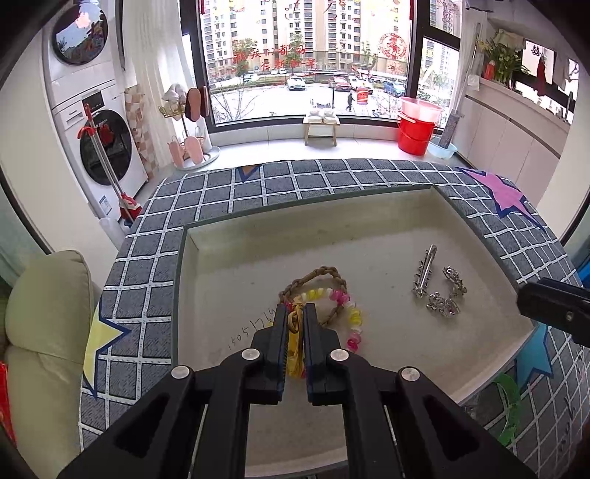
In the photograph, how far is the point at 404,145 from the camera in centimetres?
157.8

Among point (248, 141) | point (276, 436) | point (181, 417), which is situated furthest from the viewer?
point (248, 141)

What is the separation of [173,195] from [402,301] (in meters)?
0.326

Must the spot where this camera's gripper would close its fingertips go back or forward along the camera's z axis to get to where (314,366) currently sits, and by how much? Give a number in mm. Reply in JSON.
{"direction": "back", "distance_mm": 56}

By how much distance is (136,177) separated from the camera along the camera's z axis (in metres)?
1.269

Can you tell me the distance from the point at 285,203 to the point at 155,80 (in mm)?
1766

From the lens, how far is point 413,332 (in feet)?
0.514

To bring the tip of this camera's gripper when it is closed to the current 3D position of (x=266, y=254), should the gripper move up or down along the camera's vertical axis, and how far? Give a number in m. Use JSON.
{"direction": "up", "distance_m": 0.032}

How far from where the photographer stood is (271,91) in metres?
1.504

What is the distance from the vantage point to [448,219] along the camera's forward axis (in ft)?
0.739

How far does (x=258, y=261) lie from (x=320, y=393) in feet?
0.506

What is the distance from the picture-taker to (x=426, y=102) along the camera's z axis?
4.521ft

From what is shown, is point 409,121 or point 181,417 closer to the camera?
point 181,417

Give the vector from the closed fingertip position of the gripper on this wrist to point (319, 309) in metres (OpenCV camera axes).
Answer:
(0.017, 0.008, 0.036)

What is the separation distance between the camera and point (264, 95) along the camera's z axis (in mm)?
1531

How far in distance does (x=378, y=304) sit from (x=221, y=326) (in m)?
0.128

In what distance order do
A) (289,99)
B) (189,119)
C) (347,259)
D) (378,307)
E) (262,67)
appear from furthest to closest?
(289,99) > (262,67) > (189,119) > (347,259) > (378,307)

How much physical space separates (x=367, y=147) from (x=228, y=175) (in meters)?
1.637

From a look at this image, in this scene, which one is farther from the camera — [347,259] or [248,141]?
[248,141]

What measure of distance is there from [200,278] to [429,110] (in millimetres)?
1899

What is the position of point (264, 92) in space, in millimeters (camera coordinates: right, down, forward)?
(-268, -1297, 1505)

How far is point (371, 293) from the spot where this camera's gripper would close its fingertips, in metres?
0.082

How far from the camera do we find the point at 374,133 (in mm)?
1714

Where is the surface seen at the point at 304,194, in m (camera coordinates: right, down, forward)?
(0.009, -0.072, 0.281)

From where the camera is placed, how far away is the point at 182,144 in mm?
1359

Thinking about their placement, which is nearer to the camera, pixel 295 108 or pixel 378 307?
pixel 378 307

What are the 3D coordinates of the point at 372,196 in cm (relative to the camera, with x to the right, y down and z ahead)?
(8.0, -5.9, 23.0)
